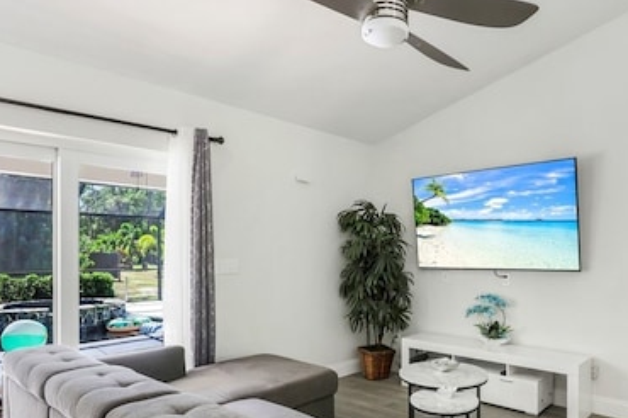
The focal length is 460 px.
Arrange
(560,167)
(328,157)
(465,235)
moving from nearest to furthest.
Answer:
(560,167)
(465,235)
(328,157)

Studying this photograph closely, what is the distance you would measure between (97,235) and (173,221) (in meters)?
0.49

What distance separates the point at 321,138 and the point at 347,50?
135 cm

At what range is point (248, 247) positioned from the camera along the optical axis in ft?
13.4

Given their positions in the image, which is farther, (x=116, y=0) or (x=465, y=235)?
(x=465, y=235)

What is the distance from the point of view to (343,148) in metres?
4.93

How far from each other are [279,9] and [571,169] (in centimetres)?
237

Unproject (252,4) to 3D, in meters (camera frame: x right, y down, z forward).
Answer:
(-0.33, -1.18, 2.92)

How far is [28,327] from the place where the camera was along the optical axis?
317 cm

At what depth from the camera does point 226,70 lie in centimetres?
360

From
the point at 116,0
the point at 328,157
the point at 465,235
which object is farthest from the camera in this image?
the point at 328,157

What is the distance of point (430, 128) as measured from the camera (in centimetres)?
462

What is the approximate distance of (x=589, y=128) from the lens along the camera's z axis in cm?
344

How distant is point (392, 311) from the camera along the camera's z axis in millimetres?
4452

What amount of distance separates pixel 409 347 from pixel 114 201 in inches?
108

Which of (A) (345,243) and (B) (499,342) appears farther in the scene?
(A) (345,243)

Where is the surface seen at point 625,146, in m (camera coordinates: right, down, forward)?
(2.40, -0.48, 3.23)

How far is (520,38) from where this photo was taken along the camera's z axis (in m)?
3.47

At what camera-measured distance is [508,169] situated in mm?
3708

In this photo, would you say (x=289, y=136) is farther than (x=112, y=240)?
Yes

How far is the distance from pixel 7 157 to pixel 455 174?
10.8 ft

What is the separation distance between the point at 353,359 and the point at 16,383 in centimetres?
315

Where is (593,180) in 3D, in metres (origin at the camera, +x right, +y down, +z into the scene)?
(2.25, -0.23, 3.38)
